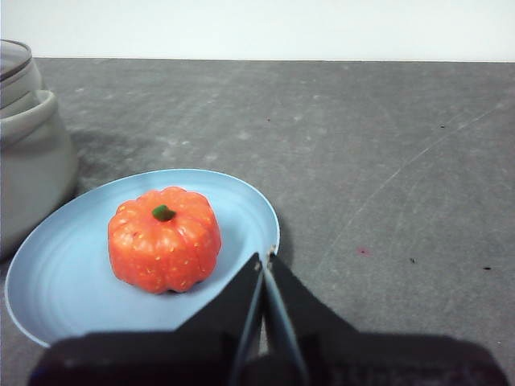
Depth reading at the lid? No need to be exact.
318 millimeters

I'd like the distance from the camera to the pumpkin. No need to be exact.
240 millimeters

Tell me how far into the scene the blue plate sits, measured from the camera. No need to be exact.
269 millimeters

